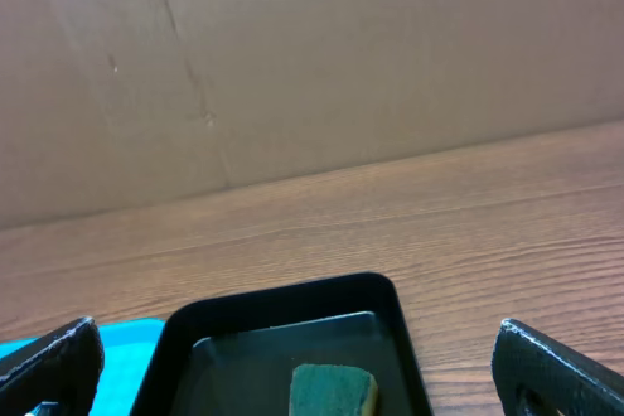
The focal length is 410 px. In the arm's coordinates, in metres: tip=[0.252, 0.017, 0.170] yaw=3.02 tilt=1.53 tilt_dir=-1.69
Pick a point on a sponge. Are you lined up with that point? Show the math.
Sponge: at (333, 391)
Spot straight below the gripper: below the image
Error right in the image ≈ -0.012 m
Error up in the image ≈ 0.102 m
Image right, in the arm's axes = (cos(yaw), sin(yaw)) = (cos(3.02), sin(3.02)) = (-0.993, 0.121)
Image up, in the arm's axes = (-sin(yaw), cos(yaw)) = (-0.121, -0.993)
Move = error right × image right + error up × image up = -0.012 × (-0.993, 0.121) + 0.102 × (-0.121, -0.993) = (0.000, -0.103) m
New position = tip + move = (0.252, 0.017) + (0.000, -0.103) = (0.252, -0.086) m
Distance to move = √(0.000² + (-0.103)²) = 0.103 m
Lined up (within 0.02 m)? 0.103 ≥ 0.02, so no
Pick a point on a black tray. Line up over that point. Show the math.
Black tray: at (238, 338)
Spot straight below the gripper: below the image
Error right in the image ≈ -0.091 m
Error up in the image ≈ 0.187 m
Image right, in the arm's axes = (cos(yaw), sin(yaw)) = (cos(3.02), sin(3.02)) = (-0.993, 0.121)
Image up, in the arm's axes = (-sin(yaw), cos(yaw)) = (-0.121, -0.993)
Move = error right × image right + error up × image up = -0.091 × (-0.993, 0.121) + 0.187 × (-0.121, -0.993) = (0.068, -0.197) m
New position = tip + move = (0.252, 0.017) + (0.068, -0.197) = (0.320, -0.180) m
Distance to move = √(0.068² + (-0.197)²) = 0.208 m
Lined up already (within 0.02 m)? 0.208 ≥ 0.02, so no
